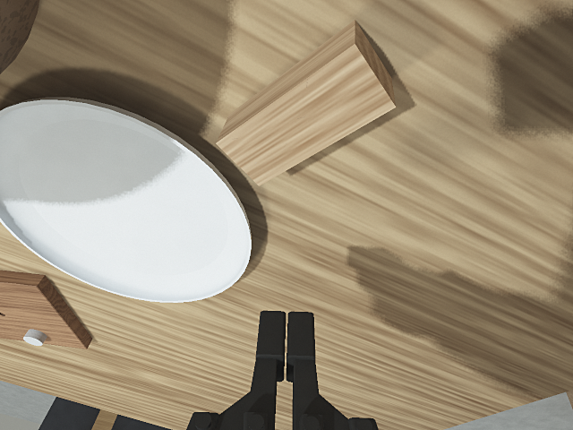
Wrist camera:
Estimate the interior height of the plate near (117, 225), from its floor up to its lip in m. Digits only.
0.011
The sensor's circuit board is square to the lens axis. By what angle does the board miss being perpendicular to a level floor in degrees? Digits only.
45
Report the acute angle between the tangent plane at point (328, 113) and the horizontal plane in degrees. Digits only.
0
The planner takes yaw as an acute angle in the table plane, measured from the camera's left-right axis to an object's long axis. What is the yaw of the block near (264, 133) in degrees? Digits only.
39
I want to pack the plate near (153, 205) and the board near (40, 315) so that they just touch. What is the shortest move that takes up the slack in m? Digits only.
0.046
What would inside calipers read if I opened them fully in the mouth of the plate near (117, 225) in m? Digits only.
0.145
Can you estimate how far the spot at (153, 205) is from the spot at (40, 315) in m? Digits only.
0.182
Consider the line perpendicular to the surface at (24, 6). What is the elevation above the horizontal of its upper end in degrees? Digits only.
5
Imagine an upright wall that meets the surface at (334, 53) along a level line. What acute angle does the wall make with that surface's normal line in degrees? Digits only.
89
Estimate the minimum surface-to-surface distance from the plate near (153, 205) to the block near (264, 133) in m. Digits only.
0.018
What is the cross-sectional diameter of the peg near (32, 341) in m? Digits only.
0.016
